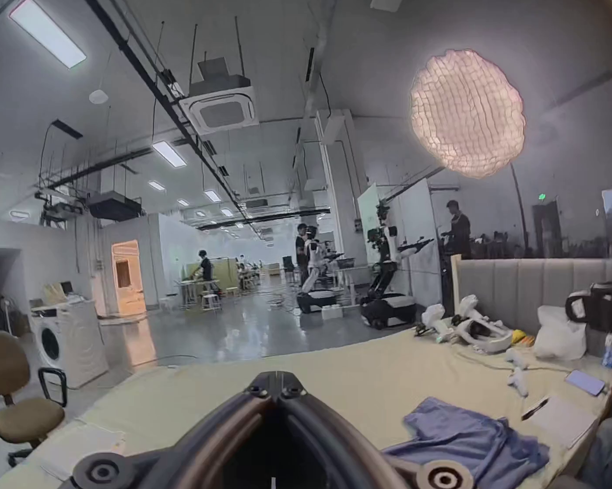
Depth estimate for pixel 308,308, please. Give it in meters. 4.259 m
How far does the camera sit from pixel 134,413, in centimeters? 61.1 cm
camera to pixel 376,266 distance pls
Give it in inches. 123.7 in
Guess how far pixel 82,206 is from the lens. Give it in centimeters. 517.7 cm
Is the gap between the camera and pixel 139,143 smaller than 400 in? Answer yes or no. yes
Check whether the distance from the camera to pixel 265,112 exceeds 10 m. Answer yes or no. no
